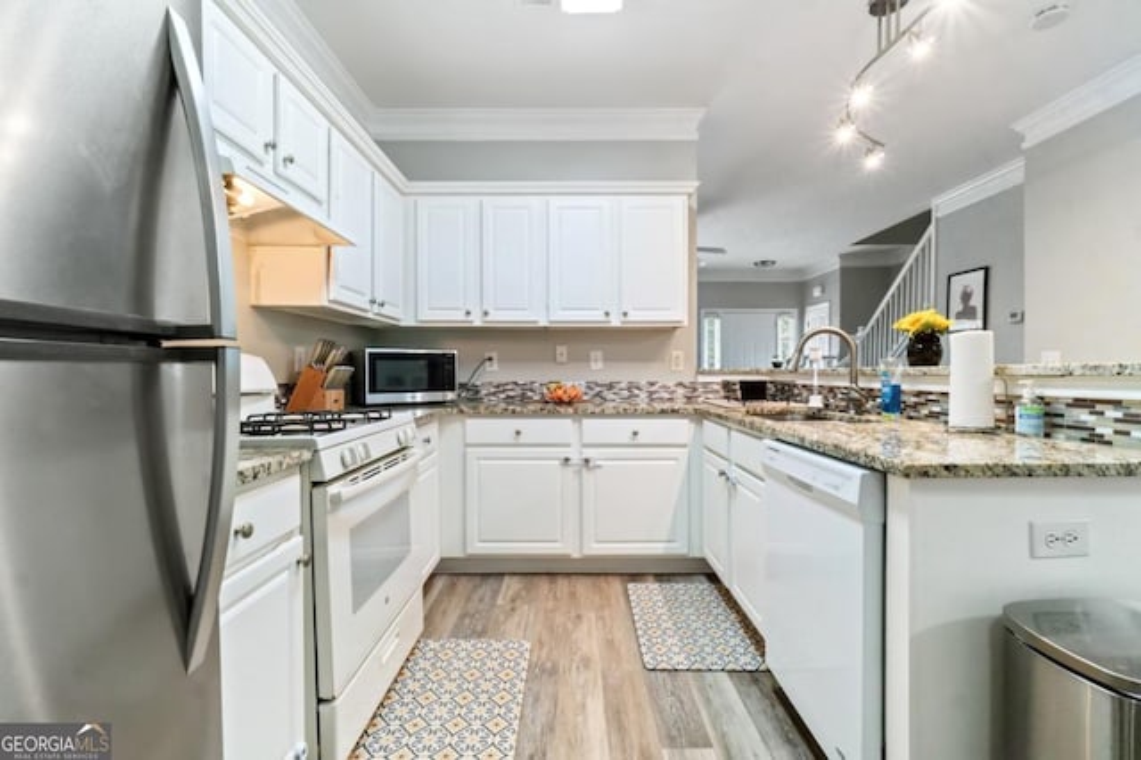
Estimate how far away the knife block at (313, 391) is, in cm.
213.7
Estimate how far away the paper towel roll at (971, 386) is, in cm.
153.0
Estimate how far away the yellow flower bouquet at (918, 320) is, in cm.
197.2
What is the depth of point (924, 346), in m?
1.987
